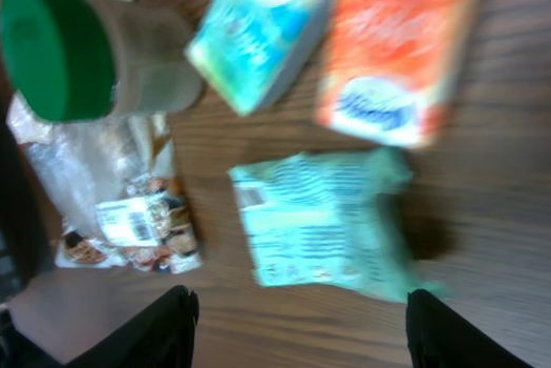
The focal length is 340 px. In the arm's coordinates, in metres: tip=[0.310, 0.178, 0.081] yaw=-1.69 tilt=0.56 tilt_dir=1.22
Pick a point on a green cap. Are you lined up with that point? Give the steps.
Green cap: pixel (54, 40)
Where the gripper would land: (379, 230)
Error right in the image ≈ -0.136 m
Error up in the image ≈ 0.075 m
Image right, in the arm's axes = (cos(yaw), sin(yaw)) = (cos(-1.69), sin(-1.69)) = (-0.119, -0.993)
Image up, in the arm's axes = (-sin(yaw), cos(yaw)) = (0.993, -0.119)
Move = error right * image right + error up * image up = -0.136 * (-0.119, -0.993) + 0.075 * (0.993, -0.119) = (0.091, 0.126) m
Goal = tip + move = (0.310, 0.178) + (0.091, 0.126) = (0.401, 0.304) m
Length of the move = sqrt(0.091^2 + 0.126^2) = 0.155 m
Lined up (within 0.02 m)? 0.155 >= 0.02, so no
